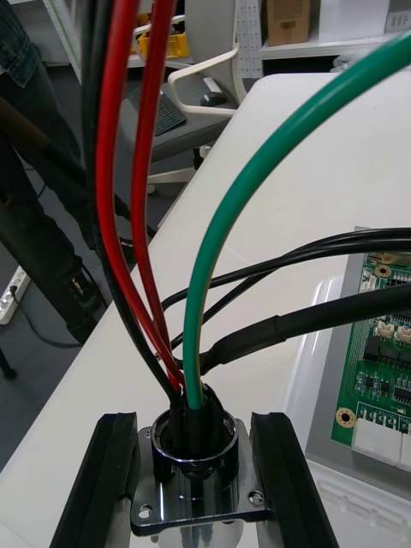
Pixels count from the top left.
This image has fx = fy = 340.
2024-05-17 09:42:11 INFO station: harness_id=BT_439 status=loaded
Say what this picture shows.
A gripper holds a shiny metal connector with red, black and green cables coming out of it, above a white table.

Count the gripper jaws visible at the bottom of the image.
There are two gripper jaws.

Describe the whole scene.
A shiny metal connector with a flange is held in a black gripper, and red, black and green cables rise from it over a white table. A green circuit board with white connectors lies on the right. Behind the table are an office chair, shelving and a person's legs in dark trousers.

Tell me the distance from the camera to the round metal socket near (194,505). Use cm. No need to be exact. Reply in plain English.
That's 8 centimetres.

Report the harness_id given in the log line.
The harness_id is BT_439.

